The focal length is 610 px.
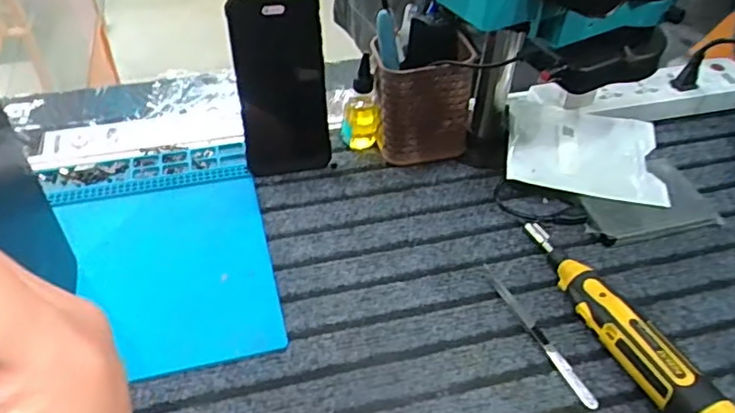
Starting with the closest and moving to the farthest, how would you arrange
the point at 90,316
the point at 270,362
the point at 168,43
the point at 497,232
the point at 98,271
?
1. the point at 90,316
2. the point at 270,362
3. the point at 98,271
4. the point at 497,232
5. the point at 168,43

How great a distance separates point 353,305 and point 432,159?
0.194m

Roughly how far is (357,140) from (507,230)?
0.596 ft

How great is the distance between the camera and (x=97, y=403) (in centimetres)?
14.5

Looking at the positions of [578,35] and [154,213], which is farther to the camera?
[154,213]

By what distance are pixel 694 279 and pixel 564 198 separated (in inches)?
5.02

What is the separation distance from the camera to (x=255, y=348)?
1.465 feet

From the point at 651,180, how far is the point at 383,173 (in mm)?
254

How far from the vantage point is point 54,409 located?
13.6 cm

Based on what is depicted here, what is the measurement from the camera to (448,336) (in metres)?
0.461

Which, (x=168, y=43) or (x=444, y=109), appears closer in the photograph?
(x=444, y=109)

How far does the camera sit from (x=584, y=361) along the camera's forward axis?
450 mm

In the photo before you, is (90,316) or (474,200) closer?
(90,316)

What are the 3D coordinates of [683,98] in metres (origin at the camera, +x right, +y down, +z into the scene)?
(0.355, -0.121, 0.686)

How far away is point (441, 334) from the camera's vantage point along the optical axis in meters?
0.463

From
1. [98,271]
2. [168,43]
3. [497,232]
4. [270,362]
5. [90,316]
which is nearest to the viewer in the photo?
[90,316]

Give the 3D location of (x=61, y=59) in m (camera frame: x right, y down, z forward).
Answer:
(-0.670, -0.323, 1.337)

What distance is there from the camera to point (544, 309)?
48.3 centimetres

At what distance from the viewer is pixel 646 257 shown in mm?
533

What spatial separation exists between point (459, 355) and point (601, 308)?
0.368 feet

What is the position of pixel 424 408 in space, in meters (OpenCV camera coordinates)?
(0.039, 0.139, 0.418)

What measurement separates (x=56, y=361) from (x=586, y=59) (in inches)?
18.07

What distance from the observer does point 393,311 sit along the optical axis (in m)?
0.477
